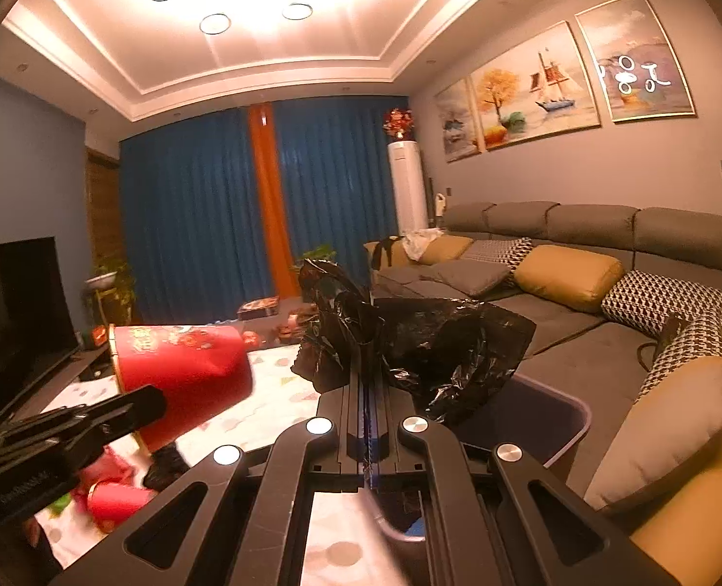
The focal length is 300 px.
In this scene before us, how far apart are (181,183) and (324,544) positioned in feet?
11.792

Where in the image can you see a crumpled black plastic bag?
(415,346)

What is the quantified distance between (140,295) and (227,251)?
1.238 m

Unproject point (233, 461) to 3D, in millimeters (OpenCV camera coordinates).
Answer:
(-32, 42, 62)

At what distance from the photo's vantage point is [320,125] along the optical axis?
10.199ft

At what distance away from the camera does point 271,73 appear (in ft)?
8.099

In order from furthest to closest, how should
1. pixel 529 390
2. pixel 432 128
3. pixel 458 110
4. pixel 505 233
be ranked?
1. pixel 432 128
2. pixel 458 110
3. pixel 505 233
4. pixel 529 390

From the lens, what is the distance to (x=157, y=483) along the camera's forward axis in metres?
0.239

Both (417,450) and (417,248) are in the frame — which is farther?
(417,248)

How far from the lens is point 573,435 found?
0.748 ft

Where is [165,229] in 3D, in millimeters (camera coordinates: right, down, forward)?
(-2218, -719, 2845)

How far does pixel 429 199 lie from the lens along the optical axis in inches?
133.62

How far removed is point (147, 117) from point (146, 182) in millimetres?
771

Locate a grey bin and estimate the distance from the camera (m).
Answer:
(561,423), 0.252 m

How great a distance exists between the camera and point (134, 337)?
13.4 centimetres

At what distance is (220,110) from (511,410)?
12.382 feet

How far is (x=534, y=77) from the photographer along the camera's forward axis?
147.6cm

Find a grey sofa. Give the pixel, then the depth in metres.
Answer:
(561, 316), 1.205 metres

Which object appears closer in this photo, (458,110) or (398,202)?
(458,110)

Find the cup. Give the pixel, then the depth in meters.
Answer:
(181, 370), 0.140 meters

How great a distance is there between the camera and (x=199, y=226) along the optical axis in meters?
2.963

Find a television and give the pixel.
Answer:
(20, 311)
